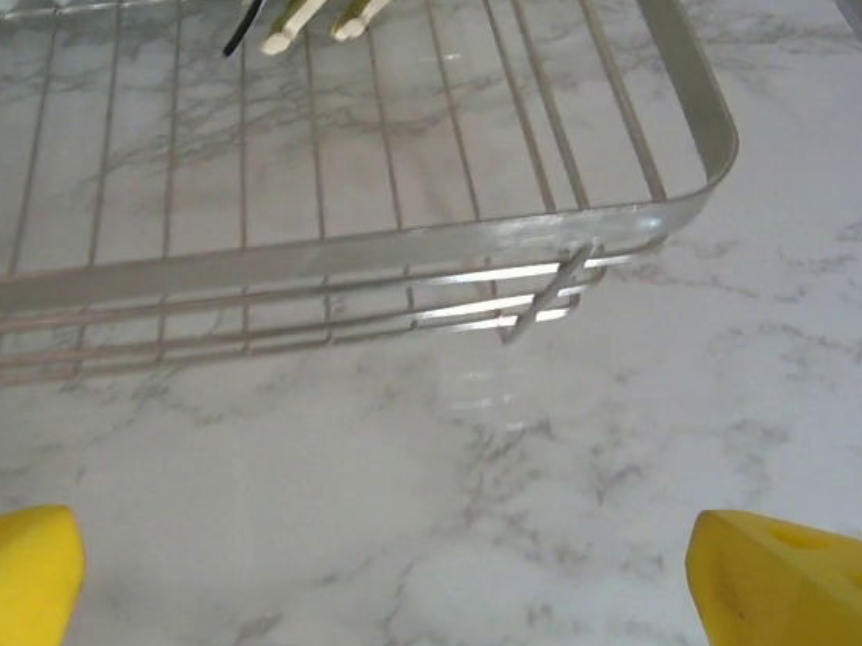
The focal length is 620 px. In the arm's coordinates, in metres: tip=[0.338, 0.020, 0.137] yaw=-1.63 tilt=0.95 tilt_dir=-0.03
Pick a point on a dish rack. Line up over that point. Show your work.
Dish rack: pixel (116, 199)
Spot straight below the gripper: (401, 600)
Gap right in the picture ≈ -0.127 m
Gap up in the picture ≈ 0.164 m
Picture right, in the arm's axes = (cos(yaw), sin(yaw)) = (cos(-1.63), sin(-1.63)) = (-0.059, -0.998)
Picture up, in the arm's axes = (-sin(yaw), cos(yaw)) = (0.998, -0.059)
Move = gap right × picture right + gap up × picture up = -0.127 × (-0.059, -0.998) + 0.164 × (0.998, -0.059) = (0.171, 0.117) m
Goal = tip + move = (0.338, 0.020) + (0.171, 0.117) = (0.509, 0.137) m
Length of the move = √(0.171² + 0.117²) = 0.207 m
Lined up before moving (within 0.02 m)? 0.207 ≥ 0.02, so no
